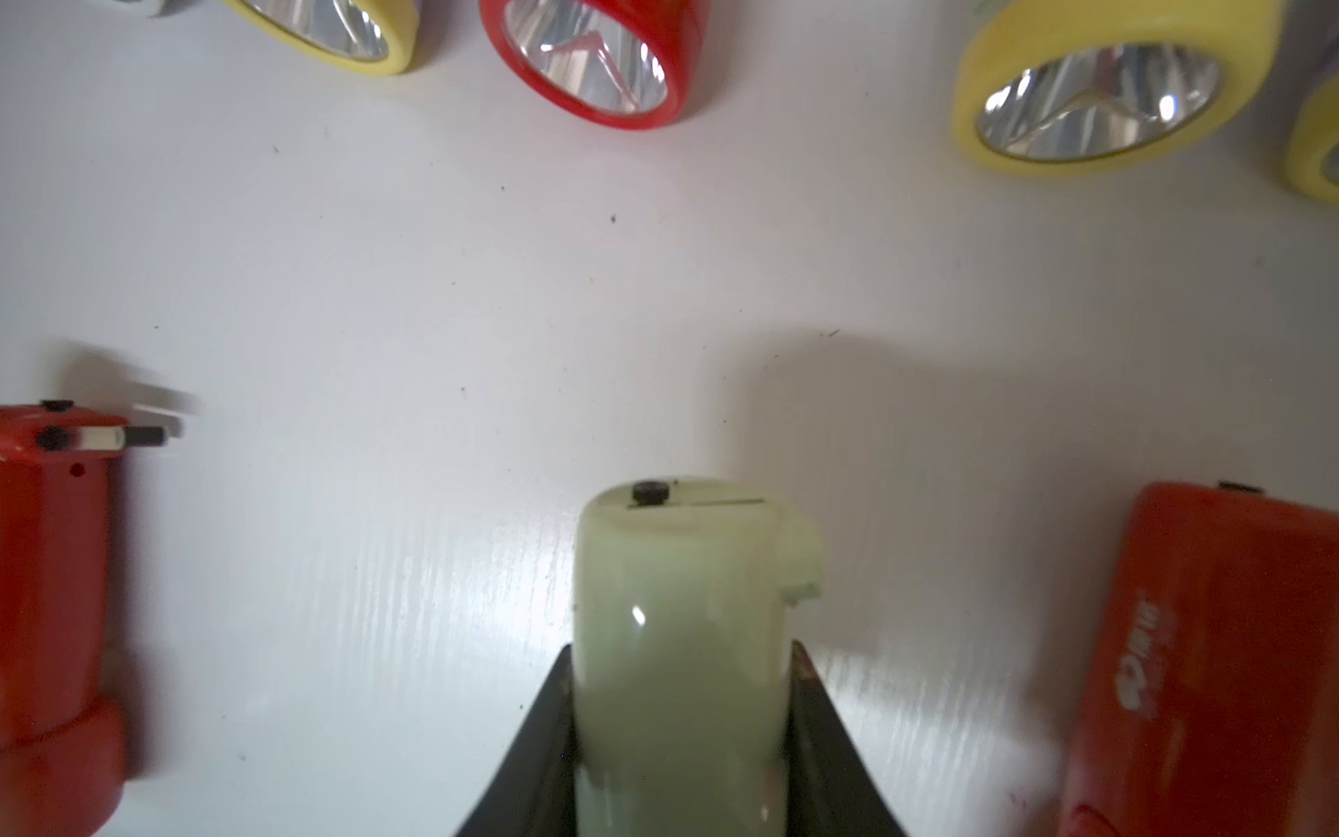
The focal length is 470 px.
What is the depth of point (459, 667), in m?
0.14
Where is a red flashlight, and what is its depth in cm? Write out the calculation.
Location: (607, 56)
Edges: (508, 64), (696, 64)
Size in pixels = 696 - 508 = 188 px
True size ≈ 4.4 cm
Distance from the camera = focal length · true size / size in pixels = 470 · 4.4 / 188 = 11.0 cm
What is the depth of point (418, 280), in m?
0.13
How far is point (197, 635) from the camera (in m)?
0.15
